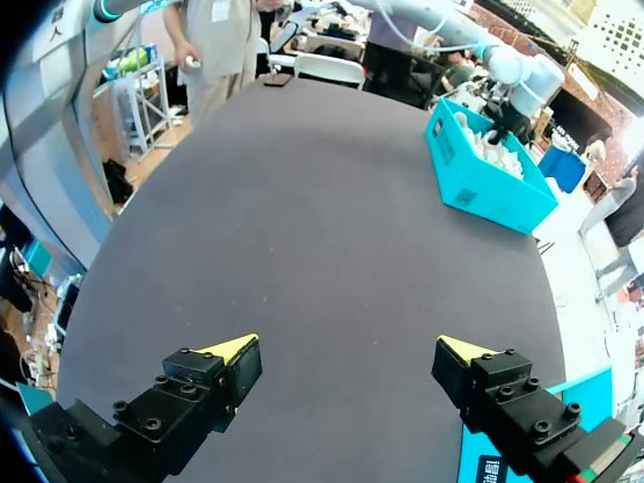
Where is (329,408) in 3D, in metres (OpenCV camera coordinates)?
(0.004, 0.200, 0.244)

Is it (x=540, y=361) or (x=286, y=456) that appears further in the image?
(x=540, y=361)

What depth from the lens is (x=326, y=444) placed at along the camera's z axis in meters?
0.21

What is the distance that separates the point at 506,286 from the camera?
15.07 inches

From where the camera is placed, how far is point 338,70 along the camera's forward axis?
116.8cm

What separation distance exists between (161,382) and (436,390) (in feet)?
1.09

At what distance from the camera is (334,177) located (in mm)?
478

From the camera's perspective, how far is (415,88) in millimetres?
1433

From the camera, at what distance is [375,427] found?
232 mm

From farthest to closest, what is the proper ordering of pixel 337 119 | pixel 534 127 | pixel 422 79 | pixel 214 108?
pixel 534 127, pixel 422 79, pixel 214 108, pixel 337 119

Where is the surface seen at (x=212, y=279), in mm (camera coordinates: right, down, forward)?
(-157, 52, 321)

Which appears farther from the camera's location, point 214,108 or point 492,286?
point 214,108

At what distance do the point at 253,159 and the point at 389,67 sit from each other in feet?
5.11

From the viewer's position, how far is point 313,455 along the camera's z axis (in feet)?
0.67

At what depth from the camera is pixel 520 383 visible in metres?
0.05

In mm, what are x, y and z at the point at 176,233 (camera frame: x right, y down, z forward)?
(-243, -16, 355)

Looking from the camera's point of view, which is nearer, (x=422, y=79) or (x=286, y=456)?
(x=286, y=456)

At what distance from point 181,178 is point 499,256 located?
2.265ft

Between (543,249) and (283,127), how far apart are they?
197.7 cm

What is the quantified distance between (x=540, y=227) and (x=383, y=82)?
5.008ft

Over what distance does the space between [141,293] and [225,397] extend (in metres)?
0.32

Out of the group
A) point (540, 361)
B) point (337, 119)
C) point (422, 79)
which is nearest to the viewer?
point (540, 361)

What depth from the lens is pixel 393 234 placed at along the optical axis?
414 millimetres
